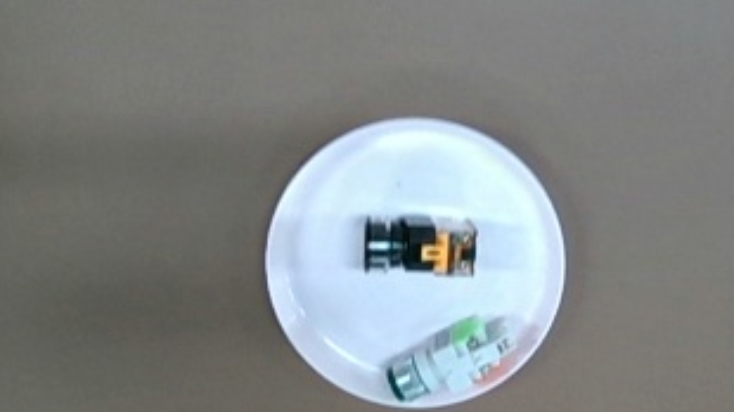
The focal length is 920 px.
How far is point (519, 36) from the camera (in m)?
0.56
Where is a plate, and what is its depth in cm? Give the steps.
Position in the image: (351, 320)
Edges: (266, 264), (564, 264)
Size in the image = 564 - 266 = 298 px
Actual size ~ 18.6 cm
Distance = focal length * actual size / size in the image = 920 * 18.6 / 298 = 57.4 cm
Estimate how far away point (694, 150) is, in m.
0.57
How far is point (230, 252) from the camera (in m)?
0.58
